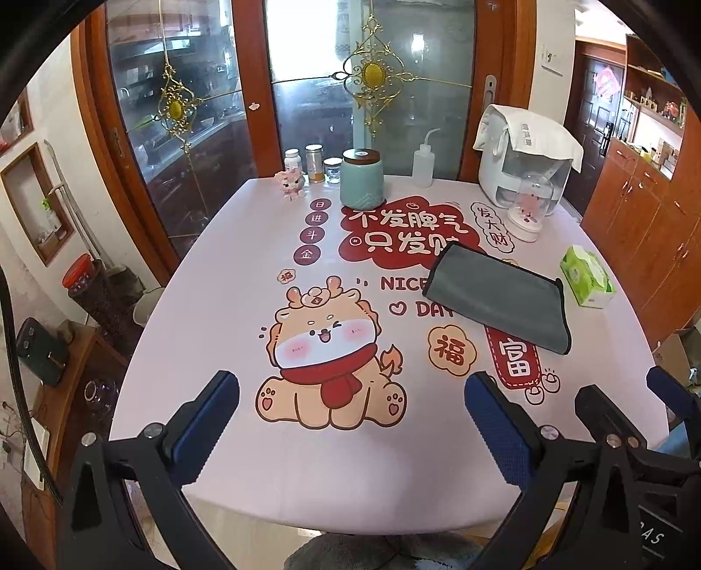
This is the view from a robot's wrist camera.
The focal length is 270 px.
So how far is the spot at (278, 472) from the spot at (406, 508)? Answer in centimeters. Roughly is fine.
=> Roughly 17 centimeters
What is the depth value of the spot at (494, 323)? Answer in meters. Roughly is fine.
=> Roughly 0.41 meters
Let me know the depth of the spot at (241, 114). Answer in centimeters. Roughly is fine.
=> Roughly 71 centimeters
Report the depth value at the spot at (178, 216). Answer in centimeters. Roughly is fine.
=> Roughly 105 centimeters
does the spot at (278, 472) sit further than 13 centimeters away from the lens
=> Yes
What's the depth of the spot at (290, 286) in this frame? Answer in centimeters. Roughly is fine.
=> Roughly 49 centimeters
